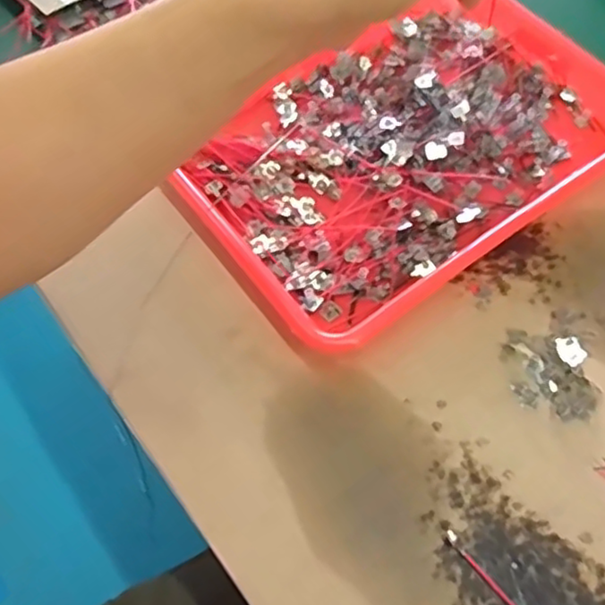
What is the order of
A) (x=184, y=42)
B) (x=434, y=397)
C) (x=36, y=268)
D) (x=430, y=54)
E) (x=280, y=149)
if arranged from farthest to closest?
(x=430, y=54) → (x=280, y=149) → (x=434, y=397) → (x=36, y=268) → (x=184, y=42)

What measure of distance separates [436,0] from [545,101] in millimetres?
140

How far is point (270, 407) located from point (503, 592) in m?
0.170

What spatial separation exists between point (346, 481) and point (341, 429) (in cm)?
3.2

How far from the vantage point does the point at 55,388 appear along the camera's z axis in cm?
120.1

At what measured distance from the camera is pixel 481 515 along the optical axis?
0.361 m

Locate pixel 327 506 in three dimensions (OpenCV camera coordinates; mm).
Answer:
(15, 117, 370)

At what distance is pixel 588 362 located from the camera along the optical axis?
0.402m

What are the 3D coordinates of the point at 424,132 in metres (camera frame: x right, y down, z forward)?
(0.095, -0.130, 0.490)

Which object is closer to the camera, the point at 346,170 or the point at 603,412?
the point at 603,412

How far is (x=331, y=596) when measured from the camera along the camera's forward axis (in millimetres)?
345

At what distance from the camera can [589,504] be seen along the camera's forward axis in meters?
0.357

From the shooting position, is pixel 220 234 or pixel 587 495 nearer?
pixel 587 495

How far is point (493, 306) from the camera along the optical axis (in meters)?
0.428

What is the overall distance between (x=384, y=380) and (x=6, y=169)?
235 millimetres

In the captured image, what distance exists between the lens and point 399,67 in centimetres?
53.9

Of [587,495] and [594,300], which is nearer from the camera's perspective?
[587,495]

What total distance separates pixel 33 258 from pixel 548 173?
1.166 ft

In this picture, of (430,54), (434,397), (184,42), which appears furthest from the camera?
(430,54)

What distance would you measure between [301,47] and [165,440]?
0.760 feet

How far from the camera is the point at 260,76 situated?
0.343 metres

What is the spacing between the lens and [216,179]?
47.9 cm

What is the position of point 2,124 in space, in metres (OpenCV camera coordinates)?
(-0.133, -0.080, 0.309)
